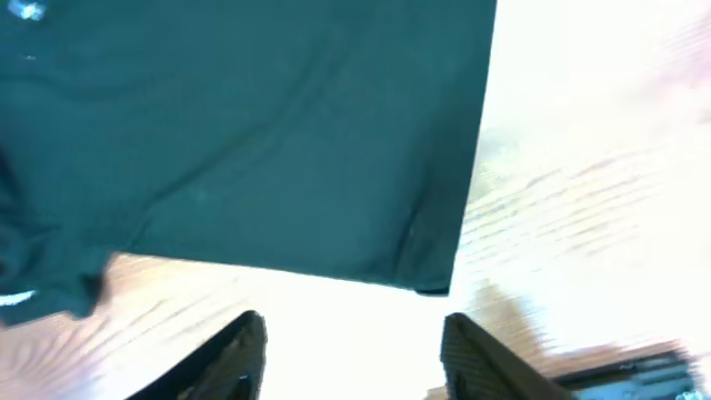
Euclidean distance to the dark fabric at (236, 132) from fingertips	11.8 inches
